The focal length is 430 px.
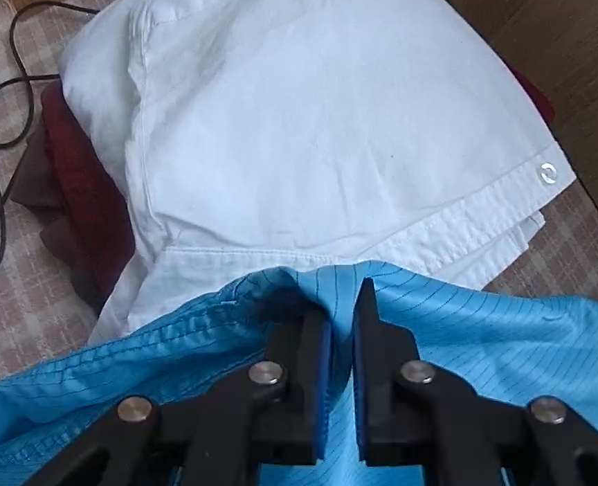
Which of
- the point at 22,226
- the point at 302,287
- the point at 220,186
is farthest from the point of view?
the point at 22,226

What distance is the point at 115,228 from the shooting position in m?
0.203

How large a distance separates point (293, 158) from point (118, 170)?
8.3 centimetres

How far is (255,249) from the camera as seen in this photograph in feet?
0.560

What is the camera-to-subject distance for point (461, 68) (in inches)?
7.73

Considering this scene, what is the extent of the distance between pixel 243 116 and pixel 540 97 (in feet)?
0.598

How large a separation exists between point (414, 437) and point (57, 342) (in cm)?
23.8

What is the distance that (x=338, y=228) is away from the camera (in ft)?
0.581

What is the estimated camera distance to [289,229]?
0.174 metres

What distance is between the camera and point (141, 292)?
16.3cm

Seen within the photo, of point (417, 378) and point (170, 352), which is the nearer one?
point (417, 378)

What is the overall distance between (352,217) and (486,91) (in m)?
0.102

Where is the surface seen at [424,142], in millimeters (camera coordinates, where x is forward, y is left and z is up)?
(186, -58, 45)

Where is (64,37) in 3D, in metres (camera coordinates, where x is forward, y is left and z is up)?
(0.274, 0.191, 0.153)

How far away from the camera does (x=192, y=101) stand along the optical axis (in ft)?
0.566

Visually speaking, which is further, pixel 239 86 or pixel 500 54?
pixel 500 54

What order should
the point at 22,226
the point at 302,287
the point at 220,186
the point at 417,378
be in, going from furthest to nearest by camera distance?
the point at 22,226
the point at 220,186
the point at 302,287
the point at 417,378

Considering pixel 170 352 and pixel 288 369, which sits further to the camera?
pixel 170 352

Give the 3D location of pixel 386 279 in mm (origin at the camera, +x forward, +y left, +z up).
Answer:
(128, -26, -11)

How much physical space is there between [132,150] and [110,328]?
0.079 meters

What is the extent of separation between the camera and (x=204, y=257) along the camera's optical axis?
6.54 inches

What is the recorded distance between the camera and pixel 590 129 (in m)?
0.273

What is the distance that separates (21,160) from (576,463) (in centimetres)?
29.8
